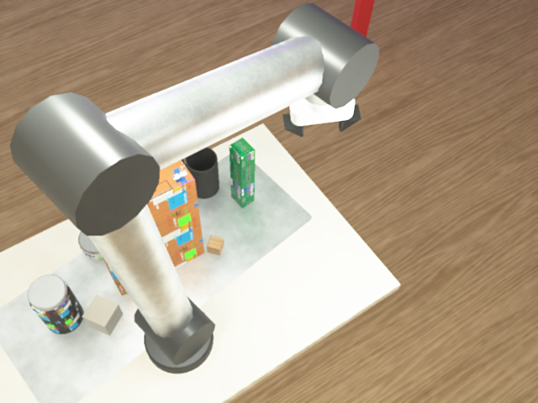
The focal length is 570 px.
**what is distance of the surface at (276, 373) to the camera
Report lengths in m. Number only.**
1.97

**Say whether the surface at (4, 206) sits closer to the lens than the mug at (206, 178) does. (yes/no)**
no

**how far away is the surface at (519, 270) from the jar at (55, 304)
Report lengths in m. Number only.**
1.79

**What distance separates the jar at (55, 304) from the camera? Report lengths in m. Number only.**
1.07

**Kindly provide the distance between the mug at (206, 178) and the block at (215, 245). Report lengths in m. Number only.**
0.16

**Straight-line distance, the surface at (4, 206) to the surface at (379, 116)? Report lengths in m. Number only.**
1.66

